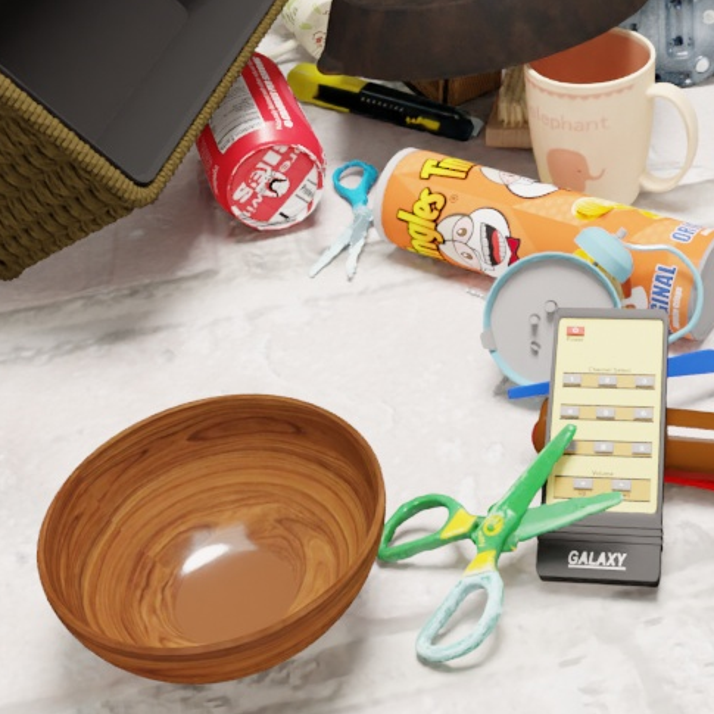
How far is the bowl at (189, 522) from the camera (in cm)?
59.5
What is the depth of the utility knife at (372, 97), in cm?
97.8
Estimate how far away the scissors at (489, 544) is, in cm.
60.8
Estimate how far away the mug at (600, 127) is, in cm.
85.9
